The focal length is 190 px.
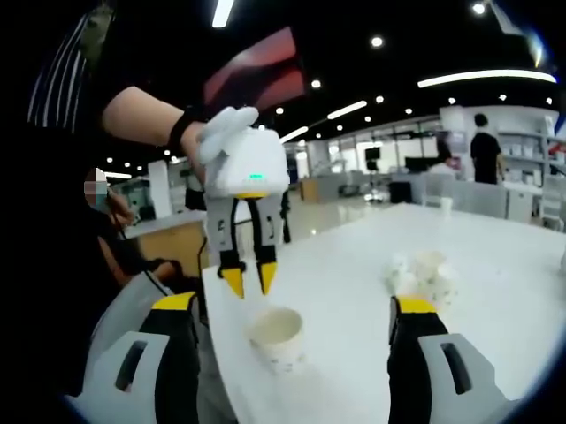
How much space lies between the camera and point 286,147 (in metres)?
5.530

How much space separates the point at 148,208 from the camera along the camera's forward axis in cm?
452.1

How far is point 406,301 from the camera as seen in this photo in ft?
0.289

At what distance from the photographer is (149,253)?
5.183ft

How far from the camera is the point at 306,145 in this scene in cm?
555.4

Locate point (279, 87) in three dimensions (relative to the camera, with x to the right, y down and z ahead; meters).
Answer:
(-0.046, -0.448, 0.550)

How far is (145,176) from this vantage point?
14.341ft

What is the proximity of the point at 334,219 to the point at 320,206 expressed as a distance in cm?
127.9

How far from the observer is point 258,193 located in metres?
0.141

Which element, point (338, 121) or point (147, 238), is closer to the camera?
point (147, 238)

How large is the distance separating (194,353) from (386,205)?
15.594 feet

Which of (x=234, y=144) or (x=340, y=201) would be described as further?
(x=340, y=201)

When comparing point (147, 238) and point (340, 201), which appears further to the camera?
point (340, 201)

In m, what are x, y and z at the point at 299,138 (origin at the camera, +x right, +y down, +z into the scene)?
(0.197, -2.397, 5.521)

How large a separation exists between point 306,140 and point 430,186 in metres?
4.395

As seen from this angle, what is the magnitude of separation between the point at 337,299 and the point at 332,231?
0.456 meters

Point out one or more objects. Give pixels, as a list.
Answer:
- dark ceiling (371, 18)
- white table (495, 265)

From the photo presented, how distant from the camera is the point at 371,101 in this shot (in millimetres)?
3617
